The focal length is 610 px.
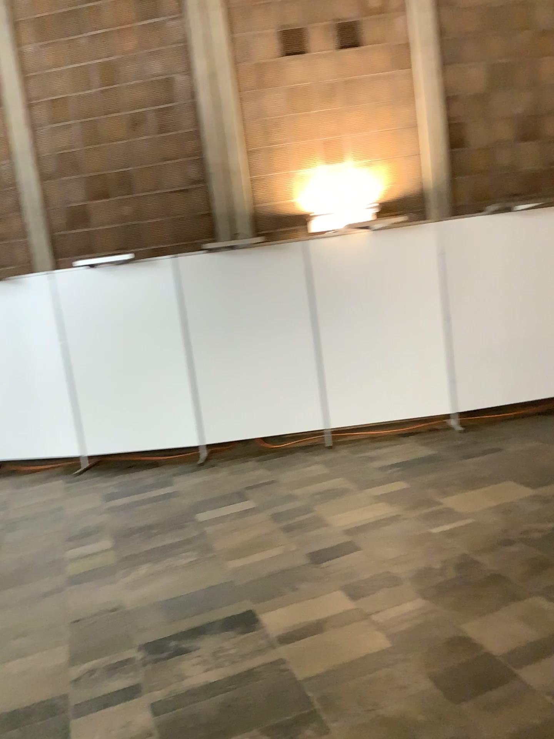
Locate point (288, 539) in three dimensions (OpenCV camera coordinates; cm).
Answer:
(8, 113, 387)

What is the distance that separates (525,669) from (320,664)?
32.4 inches

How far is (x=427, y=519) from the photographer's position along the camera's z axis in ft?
12.7

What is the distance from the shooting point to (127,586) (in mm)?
3535

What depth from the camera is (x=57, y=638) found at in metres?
3.10

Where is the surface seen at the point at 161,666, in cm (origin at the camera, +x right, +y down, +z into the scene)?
(-51, 137, 273)

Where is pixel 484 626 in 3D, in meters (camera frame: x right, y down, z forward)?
(0.93, 1.18, 2.70)

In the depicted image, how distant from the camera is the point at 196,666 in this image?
270 cm

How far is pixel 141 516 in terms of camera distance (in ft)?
15.1

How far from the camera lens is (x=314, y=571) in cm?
340

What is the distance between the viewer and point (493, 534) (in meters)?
3.56

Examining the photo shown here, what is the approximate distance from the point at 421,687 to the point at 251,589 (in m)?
1.16

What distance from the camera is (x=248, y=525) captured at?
4.20 m

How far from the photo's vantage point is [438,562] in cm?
330
